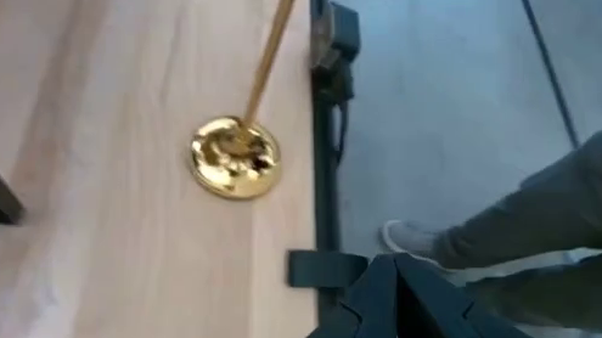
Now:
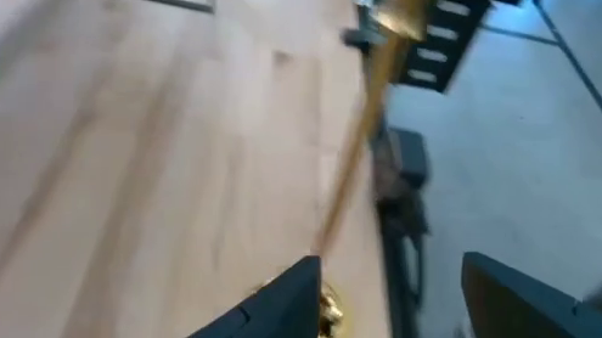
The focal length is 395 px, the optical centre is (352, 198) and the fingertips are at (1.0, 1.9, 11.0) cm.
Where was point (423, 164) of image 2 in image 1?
[357, 39]
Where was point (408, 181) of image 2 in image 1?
[339, 51]
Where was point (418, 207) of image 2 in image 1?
[348, 75]
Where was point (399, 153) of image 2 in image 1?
[333, 24]
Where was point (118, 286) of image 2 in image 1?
[70, 110]
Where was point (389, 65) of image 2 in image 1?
out of view
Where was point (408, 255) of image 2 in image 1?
[334, 121]
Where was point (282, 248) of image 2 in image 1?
[224, 98]
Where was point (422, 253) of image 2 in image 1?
[346, 118]
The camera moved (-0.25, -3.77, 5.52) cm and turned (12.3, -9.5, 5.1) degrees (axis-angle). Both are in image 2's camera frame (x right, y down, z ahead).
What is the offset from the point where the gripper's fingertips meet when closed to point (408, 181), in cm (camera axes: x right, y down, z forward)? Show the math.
Match in image 1: (339, 51)
Lens distortion: small
Corrected for the turn = (339, 51) rotated by (-12.3, 9.5, -5.1) degrees = (395, 140)
Disparity in y = 140 - 181 = -41 px
Pixels from centre = 140 - 198 = -58 px
Depth = (focal length * move down - pixels from centre * move ahead) / disparity = (395 * (-3.77) - (-58) * 5.52) / (-41) = (-1489.15 - (-320.16)) / (-41) = -1168.99 / (-41) = 28.5 cm
Right of the camera = (x - centre x) * depth / focal length = (408 - 352) * 28.5 / 395 = 4.0 cm
Down from the camera = (y - centre y) * depth / focal length = (181 - 198) * 28.5 / 395 = -1.2 cm
From the fingertips = (right, down, depth) - fingertips = (4.0, -1.2, 28.5) - (1.0, 1.9, 11.0) = (3.0, -3.1, 17.5) cm
Between the fingers? no
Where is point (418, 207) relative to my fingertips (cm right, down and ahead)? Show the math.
Match in image 1: (348, 75)
Lens distortion: small
Corrected for the turn = (348, 75) rotated by (-12.3, 9.5, -5.1) degrees = (406, 161)
Disparity in y = 161 - 207 = -46 px
Pixels from centre = 161 - 198 = -37 px
Depth = (focal length * move down - pixels from centre * move ahead) / disparity = (395 * (-3.77) - (-37) * 5.52) / (-46) = (-1489.15 - (-204.24)) / (-46) = -1284.91 / (-46) = 27.9 cm
Right of the camera = (x - centre x) * depth / focal length = (418 - 352) * 27.9 / 395 = 4.7 cm
Down from the camera = (y - centre y) * depth / focal length = (207 - 198) * 27.9 / 395 = 0.6 cm
From the fingertips = (right, down, depth) - fingertips = (4.7, 0.6, 27.9) - (1.0, 1.9, 11.0) = (3.7, -1.3, 16.9) cm
Between the fingers? no
